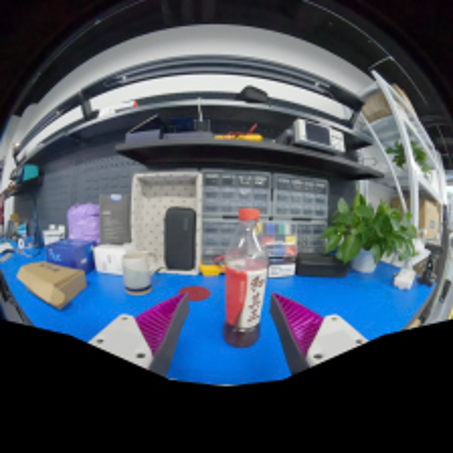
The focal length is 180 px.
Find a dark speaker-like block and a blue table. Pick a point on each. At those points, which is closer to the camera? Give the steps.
Dark speaker-like block: pixel (180, 237), depth ~ 57.8 cm
Blue table: pixel (344, 300), depth ~ 37.8 cm
Depths: 37.8 < 57.8
Closer: blue table
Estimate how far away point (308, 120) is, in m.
0.627
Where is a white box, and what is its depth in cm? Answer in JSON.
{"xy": [110, 257], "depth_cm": 50.0}
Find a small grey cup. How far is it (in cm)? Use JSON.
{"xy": [138, 272], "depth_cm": 39.0}
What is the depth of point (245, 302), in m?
0.243
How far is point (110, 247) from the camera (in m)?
0.519
